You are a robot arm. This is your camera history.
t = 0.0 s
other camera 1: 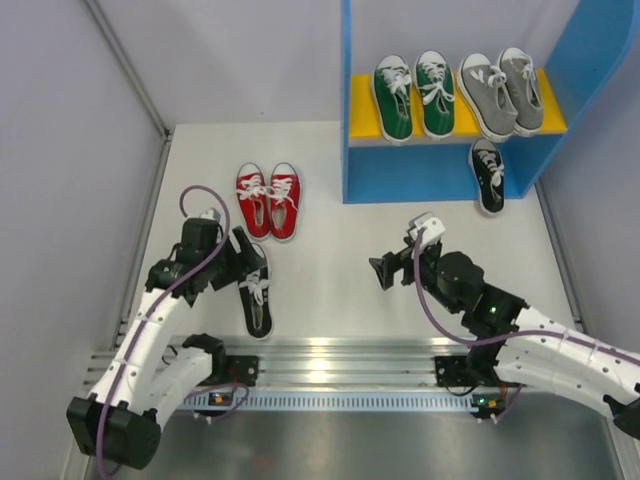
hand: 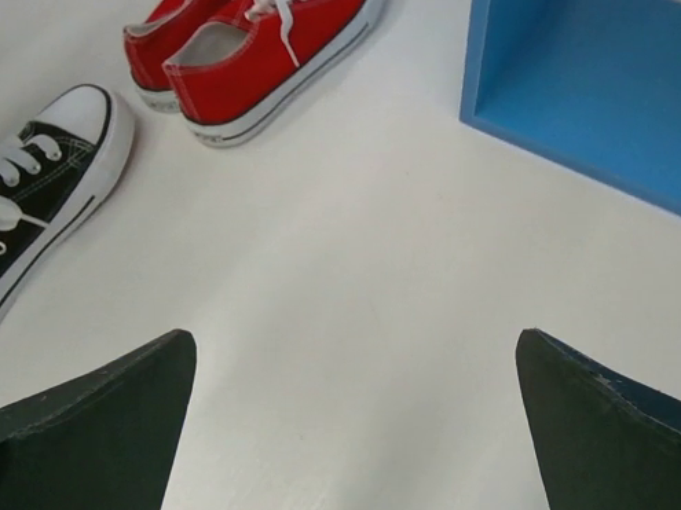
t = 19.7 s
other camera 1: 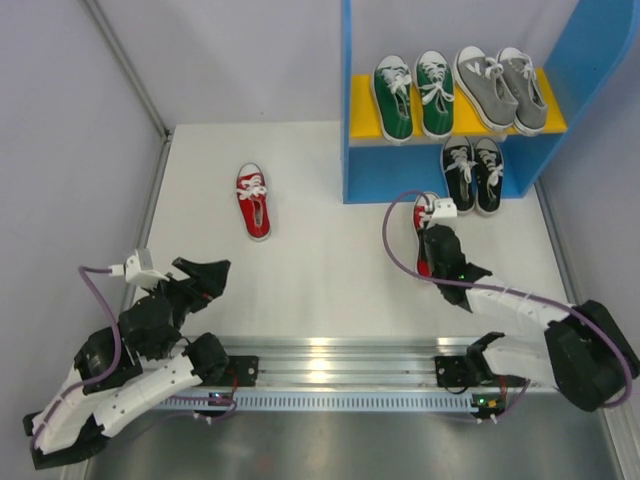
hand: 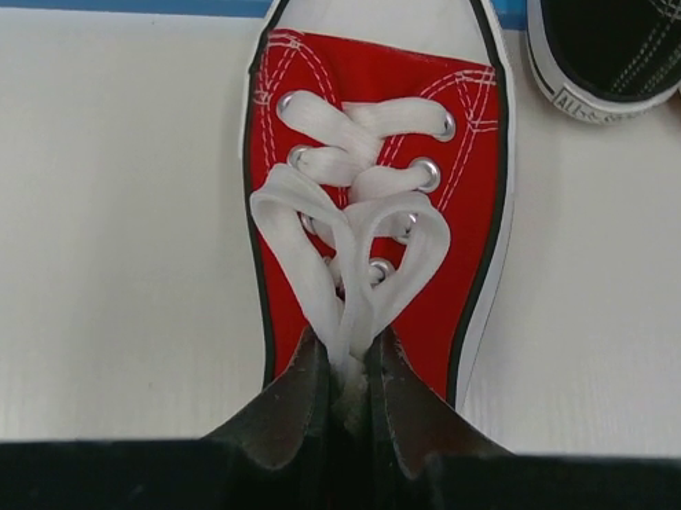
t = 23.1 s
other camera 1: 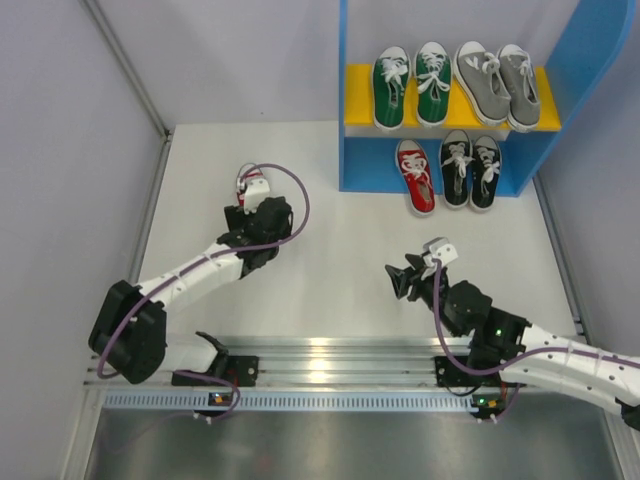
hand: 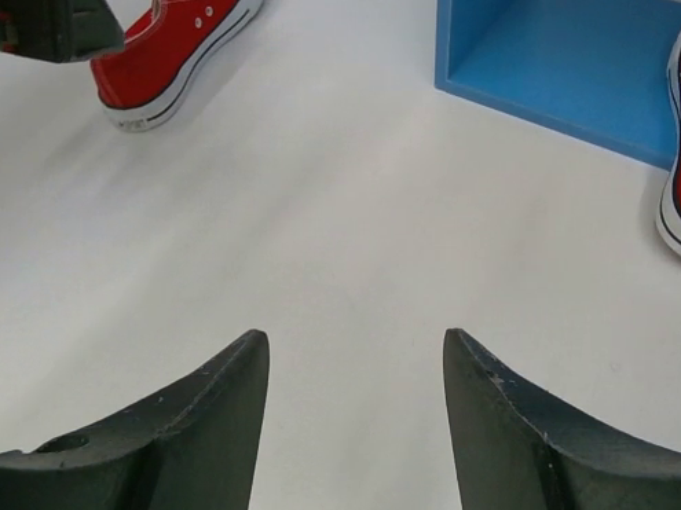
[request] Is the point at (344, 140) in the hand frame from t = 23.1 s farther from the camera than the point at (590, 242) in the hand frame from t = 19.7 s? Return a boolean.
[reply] True
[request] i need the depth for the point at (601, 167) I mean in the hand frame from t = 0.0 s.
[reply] ~37.2 centimeters
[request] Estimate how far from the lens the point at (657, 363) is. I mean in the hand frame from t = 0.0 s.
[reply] ~31.3 centimeters
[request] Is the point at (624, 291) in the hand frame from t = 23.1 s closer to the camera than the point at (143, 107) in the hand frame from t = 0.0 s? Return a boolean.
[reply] True
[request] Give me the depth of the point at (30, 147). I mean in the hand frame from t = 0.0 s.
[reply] ~38.3 centimeters
